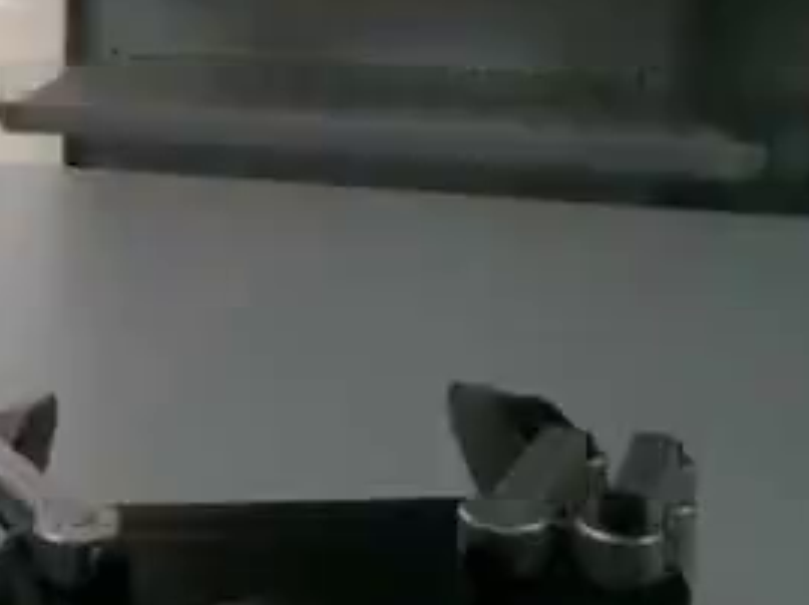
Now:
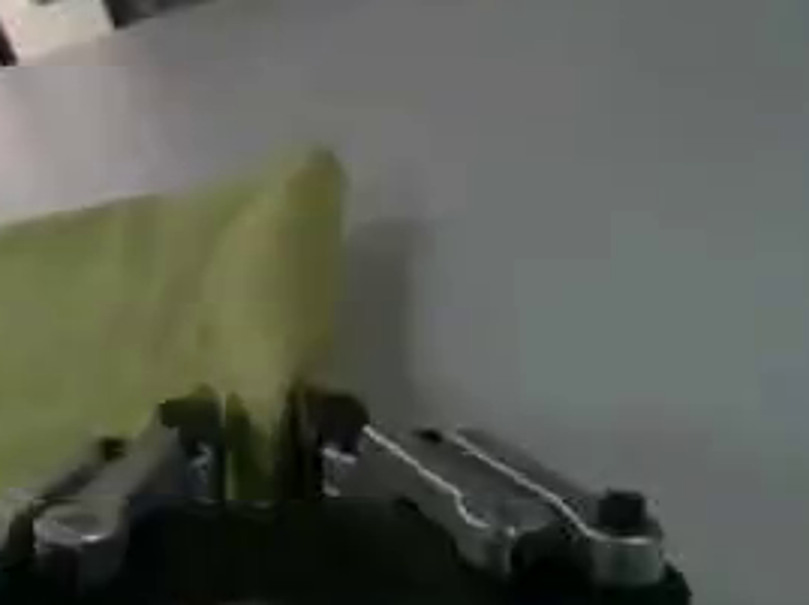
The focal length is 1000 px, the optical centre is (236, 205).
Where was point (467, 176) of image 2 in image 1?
[266, 374]
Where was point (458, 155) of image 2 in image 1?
[268, 357]
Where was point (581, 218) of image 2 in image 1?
[333, 433]
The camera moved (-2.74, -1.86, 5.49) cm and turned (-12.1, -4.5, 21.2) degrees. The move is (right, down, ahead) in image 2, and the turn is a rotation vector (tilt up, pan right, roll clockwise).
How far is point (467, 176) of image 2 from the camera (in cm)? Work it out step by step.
Same point in image 1: (266, 374)
Lens distortion: small
Corrected for the turn = (266, 374) rotated by (12.1, 4.5, -21.2) degrees = (363, 130)
Shift in x = 363 − 467 = -104 px
Pixels from centre = 363 − 236 = 127 px
Depth = (focal length × move right − pixels from centre × move ahead) ÷ shift = (1000 × (-2.74) − 127 × 5.49) ÷ (-104) = (-2740 − 697.23) ÷ (-104) = -3437.23 ÷ (-104) = 33.1 cm
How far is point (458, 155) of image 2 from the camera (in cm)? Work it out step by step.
Same point in image 1: (268, 357)
Lens distortion: small
Corrected for the turn = (268, 357) rotated by (12.1, 4.5, -21.2) degrees = (359, 113)
Shift in x = 359 − 458 = -99 px
Pixels from centre = 359 − 236 = 123 px
Depth = (focal length × move right − pixels from centre × move ahead) ÷ shift = (1000 × (-2.74) − 123 × 5.49) ÷ (-99) = (-2740 − 675.27) ÷ (-99) = -3415.27 ÷ (-99) = 34.5 cm
